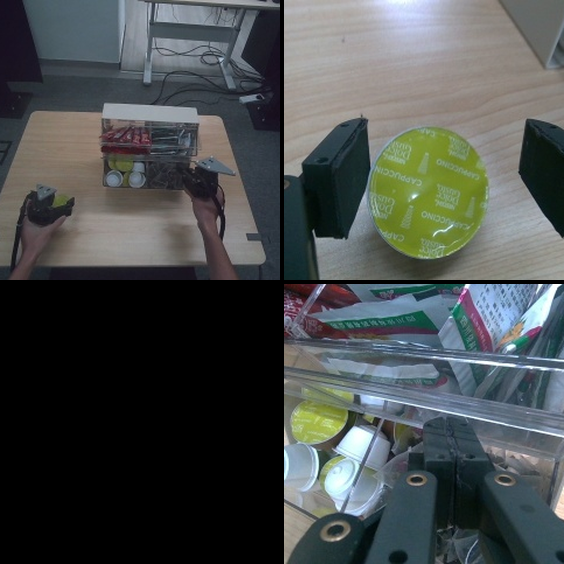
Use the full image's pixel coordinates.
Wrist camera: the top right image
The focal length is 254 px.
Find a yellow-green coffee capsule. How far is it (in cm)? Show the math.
Position in the image: (428, 193)
Edge pixels: (429, 127), (429, 258)
Apparent span = 258 - 127 = 131 px
Physical span: about 5.2 cm
Depth = focal length * physical span / apparent span = 254 * 5.2 / 131 = 10.1 cm
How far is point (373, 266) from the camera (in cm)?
11.9
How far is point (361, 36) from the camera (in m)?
0.199
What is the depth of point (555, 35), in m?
0.179
